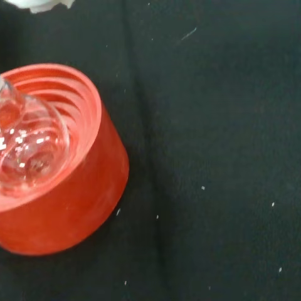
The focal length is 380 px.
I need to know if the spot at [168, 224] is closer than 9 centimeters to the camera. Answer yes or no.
No.
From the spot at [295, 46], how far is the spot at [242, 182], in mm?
Roughly 107 millimeters in a straight line.
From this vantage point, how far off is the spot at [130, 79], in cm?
Maybe 26.9 centimeters.
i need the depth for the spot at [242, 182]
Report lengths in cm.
It's about 20.3 centimeters away.
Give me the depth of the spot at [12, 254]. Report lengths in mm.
207 millimeters from the camera.
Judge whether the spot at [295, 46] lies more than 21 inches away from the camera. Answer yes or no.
No.
